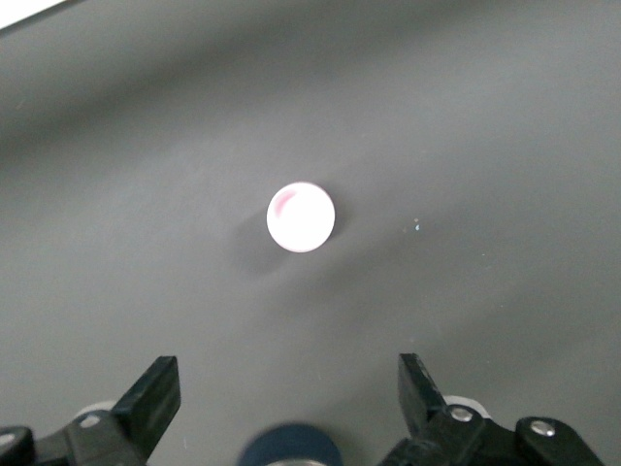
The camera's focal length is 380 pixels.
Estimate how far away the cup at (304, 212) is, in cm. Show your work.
Physical size: about 7.9 cm
Endpoints: (276, 242), (325, 192)
Apparent size = sqrt((325 - 276)^2 + (242 - 192)^2) = 70 px
Depth = focal length * physical size / apparent size = 380 * 7.9 / 70 = 42.9 cm
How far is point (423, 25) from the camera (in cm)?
49.3
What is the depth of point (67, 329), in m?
0.488
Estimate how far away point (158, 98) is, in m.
0.465
